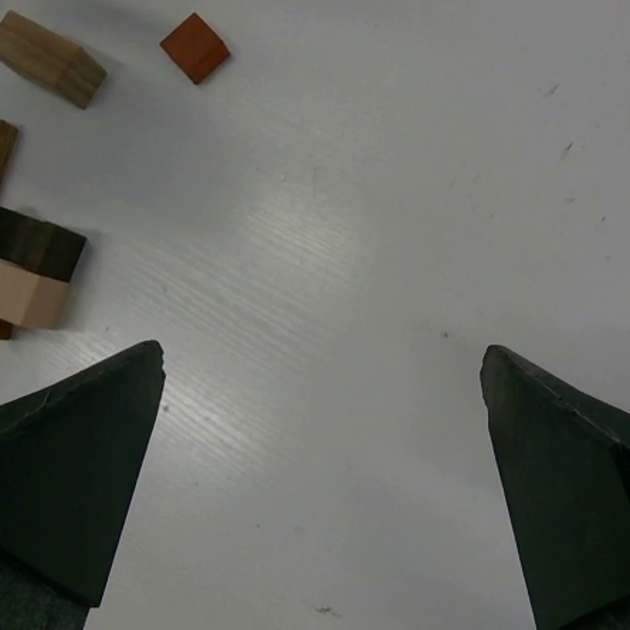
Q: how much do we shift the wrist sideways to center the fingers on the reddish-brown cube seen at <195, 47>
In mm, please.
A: Left 84 millimetres
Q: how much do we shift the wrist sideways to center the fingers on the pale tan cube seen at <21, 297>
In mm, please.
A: Left 173 millimetres
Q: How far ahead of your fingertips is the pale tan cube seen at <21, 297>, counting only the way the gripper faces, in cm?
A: Around 11.0 centimetres
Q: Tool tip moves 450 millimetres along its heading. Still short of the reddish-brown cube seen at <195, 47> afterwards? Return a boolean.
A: False
